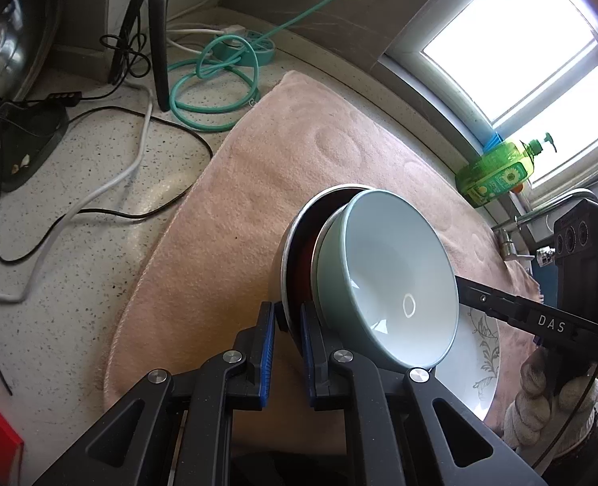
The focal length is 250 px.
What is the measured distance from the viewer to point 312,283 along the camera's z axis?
119 millimetres

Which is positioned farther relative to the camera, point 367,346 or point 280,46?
point 280,46

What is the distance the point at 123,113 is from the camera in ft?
0.684

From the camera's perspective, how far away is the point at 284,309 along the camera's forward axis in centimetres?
11.7

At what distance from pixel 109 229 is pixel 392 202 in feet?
0.756

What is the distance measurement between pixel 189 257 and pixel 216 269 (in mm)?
22

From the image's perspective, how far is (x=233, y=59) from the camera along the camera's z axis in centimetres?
29.2

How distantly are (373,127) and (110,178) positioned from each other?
1.169 feet

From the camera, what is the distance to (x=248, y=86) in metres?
0.306

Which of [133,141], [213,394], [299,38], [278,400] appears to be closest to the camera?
[213,394]

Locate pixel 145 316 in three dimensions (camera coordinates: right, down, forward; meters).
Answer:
(-0.104, 0.050, 0.139)

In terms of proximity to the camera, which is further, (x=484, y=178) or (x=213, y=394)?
(x=484, y=178)

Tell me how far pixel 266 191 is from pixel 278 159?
0.040 m

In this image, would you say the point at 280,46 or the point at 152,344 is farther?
the point at 280,46

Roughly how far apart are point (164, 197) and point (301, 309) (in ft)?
0.567

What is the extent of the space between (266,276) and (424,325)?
0.123m

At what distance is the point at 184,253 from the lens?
0.165 meters

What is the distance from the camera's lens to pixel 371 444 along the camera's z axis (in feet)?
0.141

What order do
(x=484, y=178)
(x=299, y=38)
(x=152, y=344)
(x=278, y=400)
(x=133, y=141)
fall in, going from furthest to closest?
(x=484, y=178) > (x=299, y=38) > (x=133, y=141) > (x=278, y=400) > (x=152, y=344)

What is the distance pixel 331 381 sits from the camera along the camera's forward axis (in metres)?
0.071

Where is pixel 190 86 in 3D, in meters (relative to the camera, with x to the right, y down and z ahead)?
(-0.146, -0.214, 0.263)

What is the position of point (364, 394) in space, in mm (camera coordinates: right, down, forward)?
(20, 45, 62)

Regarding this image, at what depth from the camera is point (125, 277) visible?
0.545ft
